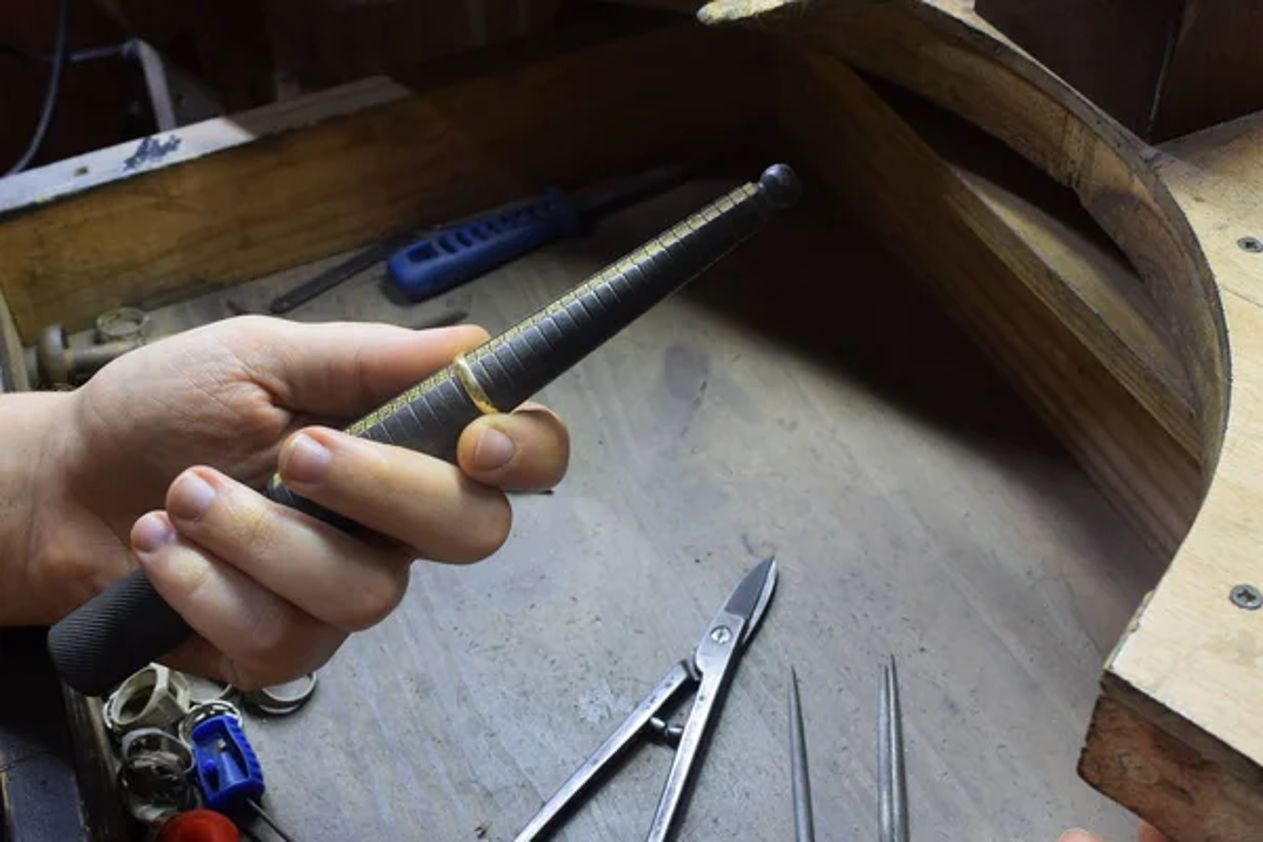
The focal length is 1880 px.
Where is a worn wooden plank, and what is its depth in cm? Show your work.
Location: (1013, 289)
Endpoints: (794, 53), (1198, 499)
Size in the image = sqrt((1198 - 794)**2 + (499 - 53)**2) = 602 px
Real size ~ 25.3 cm
Depth = focal length * real size / size in the image = 1880 * 25.3 / 602 = 79.0 cm
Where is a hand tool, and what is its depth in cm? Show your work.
Location: (447, 411)
Endpoints: (62, 670), (794, 177)
Size in the image = sqrt((794 - 62)**2 + (670 - 177)**2) = 883 px
Real size ~ 27.6 cm
Depth = focal length * real size / size in the image = 1880 * 27.6 / 883 = 58.8 cm
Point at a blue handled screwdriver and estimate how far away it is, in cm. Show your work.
Location: (512, 232)
Endpoints: (390, 278), (687, 167)
Size in the image = sqrt((687 - 390)**2 + (278 - 167)**2) = 317 px
Real size ~ 14.7 cm
Depth = focal length * real size / size in the image = 1880 * 14.7 / 317 = 87.2 cm
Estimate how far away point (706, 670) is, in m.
0.71
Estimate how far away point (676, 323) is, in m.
0.86
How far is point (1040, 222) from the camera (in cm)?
74.7
